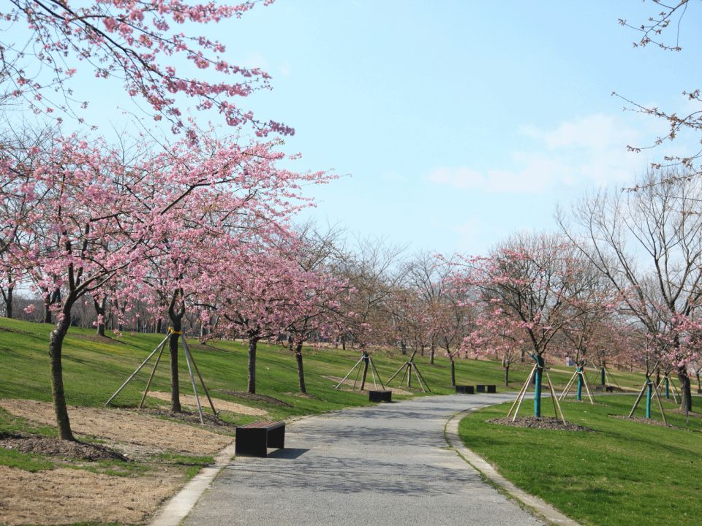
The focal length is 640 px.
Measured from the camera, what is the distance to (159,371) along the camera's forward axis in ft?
89.9

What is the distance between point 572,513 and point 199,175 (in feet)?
32.1

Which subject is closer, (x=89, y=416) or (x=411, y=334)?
(x=89, y=416)

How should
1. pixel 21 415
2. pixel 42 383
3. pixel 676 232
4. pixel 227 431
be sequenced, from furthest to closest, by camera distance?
pixel 676 232, pixel 42 383, pixel 227 431, pixel 21 415

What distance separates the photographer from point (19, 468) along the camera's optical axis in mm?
8680

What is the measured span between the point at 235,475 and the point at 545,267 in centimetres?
1815

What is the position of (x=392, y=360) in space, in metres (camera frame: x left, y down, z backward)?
(-3.86, 9.16, -59.86)

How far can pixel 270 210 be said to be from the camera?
58.7 ft

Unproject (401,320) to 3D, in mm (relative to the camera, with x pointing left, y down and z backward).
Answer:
(-3343, 3843, -42718)

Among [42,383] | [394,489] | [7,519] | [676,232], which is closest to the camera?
[7,519]

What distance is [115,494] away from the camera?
814 cm

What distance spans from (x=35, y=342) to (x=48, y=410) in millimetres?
16600

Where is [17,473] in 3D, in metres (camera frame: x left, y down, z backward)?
(4.46, 2.81, -8.42)

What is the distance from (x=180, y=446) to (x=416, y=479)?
15.8 feet

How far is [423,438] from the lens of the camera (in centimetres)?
1617

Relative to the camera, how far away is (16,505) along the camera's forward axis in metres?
7.01

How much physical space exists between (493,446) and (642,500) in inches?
199

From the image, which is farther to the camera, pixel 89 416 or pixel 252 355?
pixel 252 355

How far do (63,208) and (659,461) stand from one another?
1420cm

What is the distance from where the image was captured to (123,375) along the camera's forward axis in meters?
24.0

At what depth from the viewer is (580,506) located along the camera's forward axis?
30.2 feet

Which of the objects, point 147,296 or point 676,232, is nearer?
point 147,296

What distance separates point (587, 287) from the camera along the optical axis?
1959 inches
